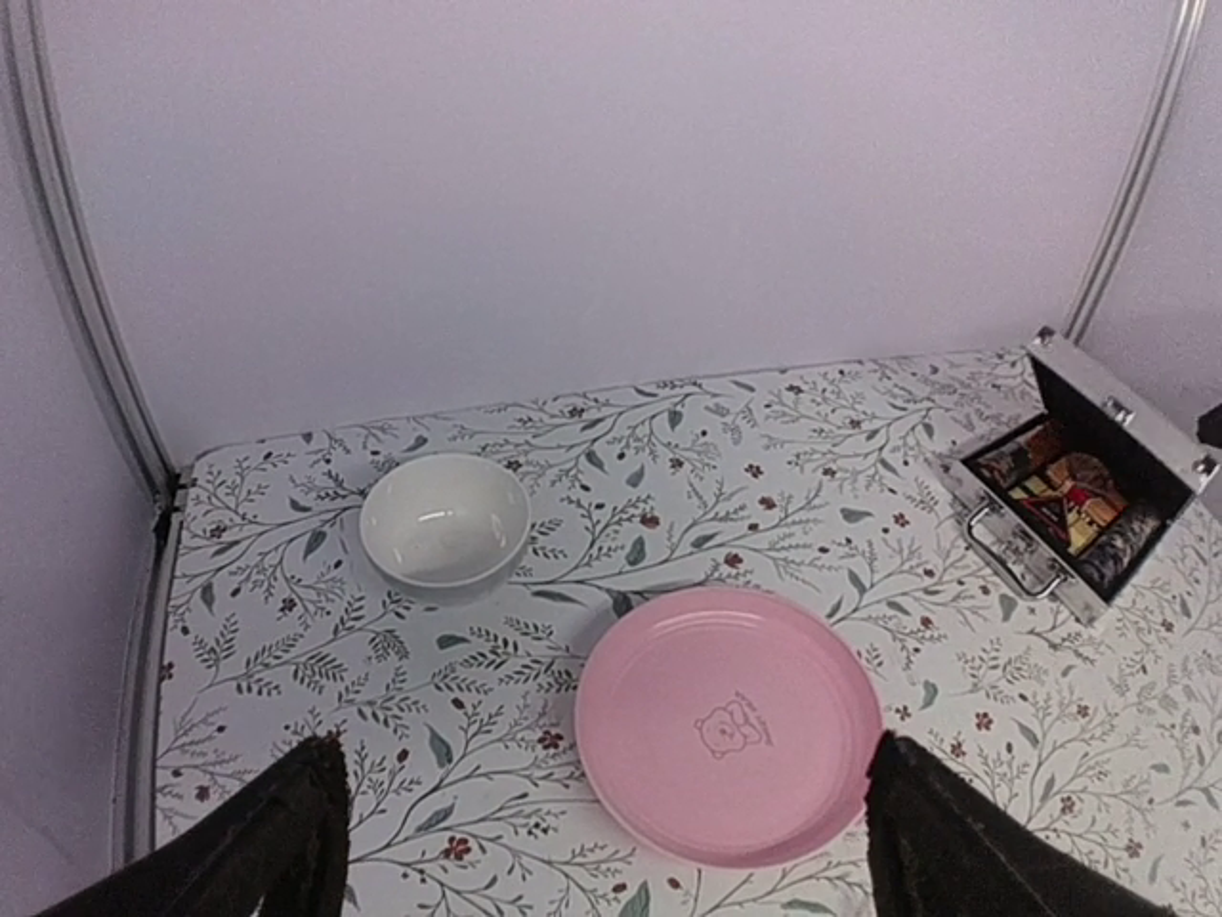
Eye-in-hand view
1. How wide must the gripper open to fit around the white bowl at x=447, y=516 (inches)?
about 4.5 in
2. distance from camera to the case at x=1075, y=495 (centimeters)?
about 54.4 cm
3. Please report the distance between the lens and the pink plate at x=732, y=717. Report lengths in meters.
about 0.389 m
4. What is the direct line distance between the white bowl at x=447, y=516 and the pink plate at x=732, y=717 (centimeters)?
about 24.4 cm
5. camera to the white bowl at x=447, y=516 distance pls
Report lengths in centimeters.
about 46.6 cm
